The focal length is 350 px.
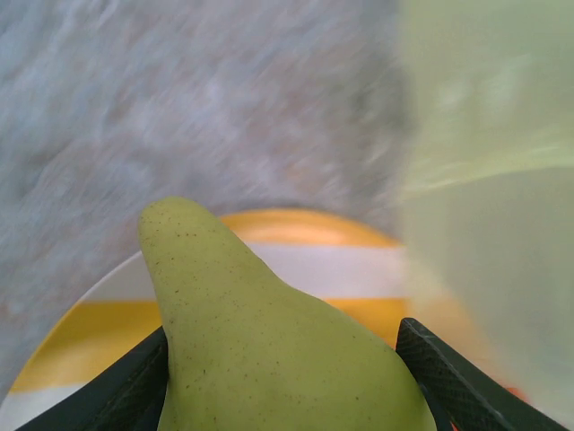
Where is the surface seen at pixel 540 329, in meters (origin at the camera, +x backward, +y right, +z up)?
(-0.236, 0.173, -0.076)

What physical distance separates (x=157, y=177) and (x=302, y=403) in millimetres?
148

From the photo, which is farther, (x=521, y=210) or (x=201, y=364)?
(x=521, y=210)

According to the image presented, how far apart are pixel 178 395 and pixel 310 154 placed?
6.37 inches

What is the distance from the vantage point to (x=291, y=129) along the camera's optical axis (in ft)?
0.694

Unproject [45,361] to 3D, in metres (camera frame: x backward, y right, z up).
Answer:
(-0.142, -0.099, -0.059)

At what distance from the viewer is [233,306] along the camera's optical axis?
8.1cm

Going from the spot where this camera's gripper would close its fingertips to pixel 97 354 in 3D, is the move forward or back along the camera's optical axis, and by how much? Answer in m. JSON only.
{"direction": "forward", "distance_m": 0.056}

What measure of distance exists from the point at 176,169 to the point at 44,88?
7.6 cm

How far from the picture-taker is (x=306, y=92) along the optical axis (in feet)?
0.722

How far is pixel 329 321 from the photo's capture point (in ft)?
0.267

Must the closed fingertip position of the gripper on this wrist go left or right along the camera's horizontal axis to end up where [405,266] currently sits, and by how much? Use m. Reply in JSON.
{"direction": "right", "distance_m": 0.068}

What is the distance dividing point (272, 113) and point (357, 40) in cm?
8.9

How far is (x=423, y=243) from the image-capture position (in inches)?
8.75

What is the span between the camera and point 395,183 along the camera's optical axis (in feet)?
0.741

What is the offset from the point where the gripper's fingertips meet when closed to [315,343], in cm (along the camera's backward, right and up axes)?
(2.1, 0.5, 0.6)

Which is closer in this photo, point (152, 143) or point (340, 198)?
point (152, 143)

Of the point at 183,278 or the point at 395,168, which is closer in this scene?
the point at 183,278

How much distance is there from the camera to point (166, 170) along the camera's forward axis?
7.28 inches

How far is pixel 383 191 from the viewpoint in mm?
222

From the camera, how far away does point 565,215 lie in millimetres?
266

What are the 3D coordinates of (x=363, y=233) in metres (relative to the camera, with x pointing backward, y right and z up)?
(-0.199, 0.044, -0.009)

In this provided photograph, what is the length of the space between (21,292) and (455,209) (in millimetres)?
248

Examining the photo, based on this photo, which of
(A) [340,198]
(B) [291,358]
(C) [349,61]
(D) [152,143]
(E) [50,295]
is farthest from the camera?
(C) [349,61]

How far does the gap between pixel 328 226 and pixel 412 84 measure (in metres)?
0.130

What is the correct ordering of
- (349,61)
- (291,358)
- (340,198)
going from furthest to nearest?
(349,61) → (340,198) → (291,358)

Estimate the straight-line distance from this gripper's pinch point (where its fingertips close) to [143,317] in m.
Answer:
0.093
